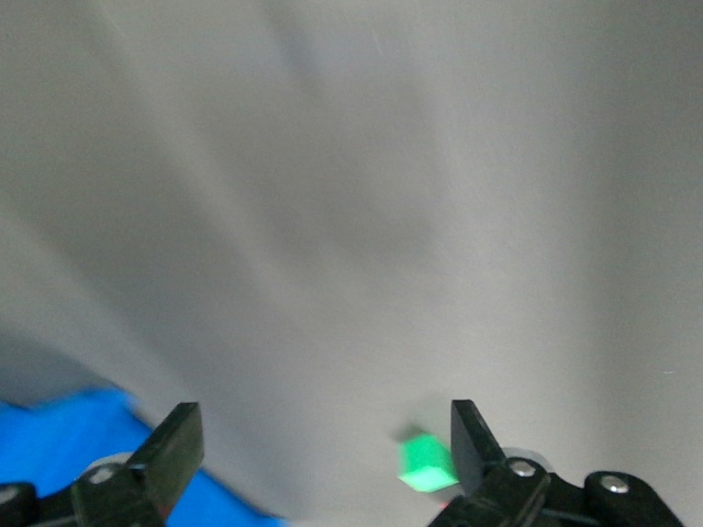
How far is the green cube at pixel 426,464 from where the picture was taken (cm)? 39.0 centimeters
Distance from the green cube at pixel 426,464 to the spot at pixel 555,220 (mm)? 250 millimeters
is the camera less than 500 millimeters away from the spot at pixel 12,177 yep
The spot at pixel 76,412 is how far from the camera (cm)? 37.7 centimeters
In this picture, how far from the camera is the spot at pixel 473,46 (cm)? 21.7 centimeters
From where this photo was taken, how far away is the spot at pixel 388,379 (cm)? 37.0 centimeters
